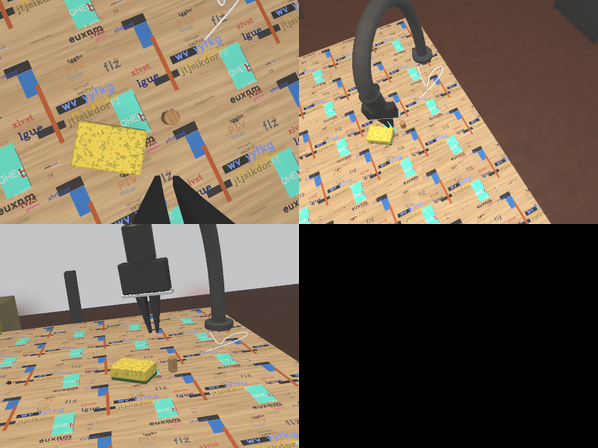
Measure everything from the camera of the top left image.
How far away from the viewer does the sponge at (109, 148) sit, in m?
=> That's 0.216 m.
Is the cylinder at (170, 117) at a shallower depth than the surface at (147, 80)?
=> Yes
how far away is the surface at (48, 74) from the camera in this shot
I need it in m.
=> I'd say 0.248 m.
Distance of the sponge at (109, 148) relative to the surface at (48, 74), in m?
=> My estimate is 0.144 m.
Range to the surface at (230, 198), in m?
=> Estimated at 0.254 m.
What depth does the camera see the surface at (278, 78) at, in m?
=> Its depth is about 0.270 m.
